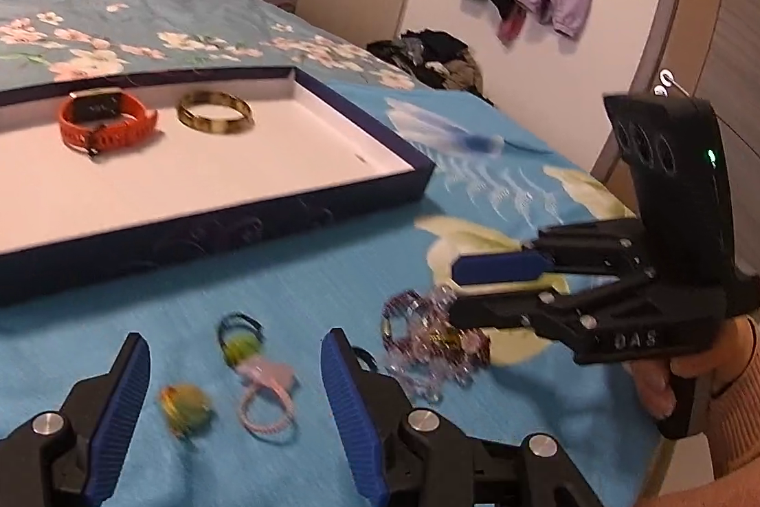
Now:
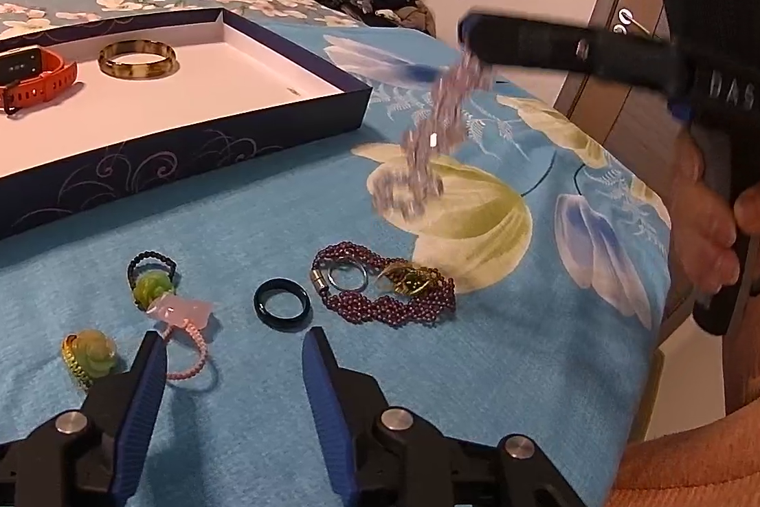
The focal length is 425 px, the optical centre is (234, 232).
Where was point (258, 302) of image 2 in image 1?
hidden
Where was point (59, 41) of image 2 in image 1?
[138, 85]
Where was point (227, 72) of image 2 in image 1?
[299, 134]
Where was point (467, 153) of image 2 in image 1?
[514, 228]
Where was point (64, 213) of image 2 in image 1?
[154, 267]
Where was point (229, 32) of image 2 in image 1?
[299, 91]
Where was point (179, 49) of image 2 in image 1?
[253, 106]
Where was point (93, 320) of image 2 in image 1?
[185, 374]
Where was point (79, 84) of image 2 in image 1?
[159, 132]
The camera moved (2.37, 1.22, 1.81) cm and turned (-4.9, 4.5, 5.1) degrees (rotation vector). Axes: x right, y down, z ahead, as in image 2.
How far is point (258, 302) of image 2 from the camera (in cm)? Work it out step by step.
Match in image 1: hidden, so can't triangulate
Estimated depth ≈ 16.2 cm
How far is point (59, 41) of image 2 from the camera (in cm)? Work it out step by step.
Match in image 1: (138, 85)
Lens distortion: too large to triangulate
Estimated depth ≈ 29.0 cm
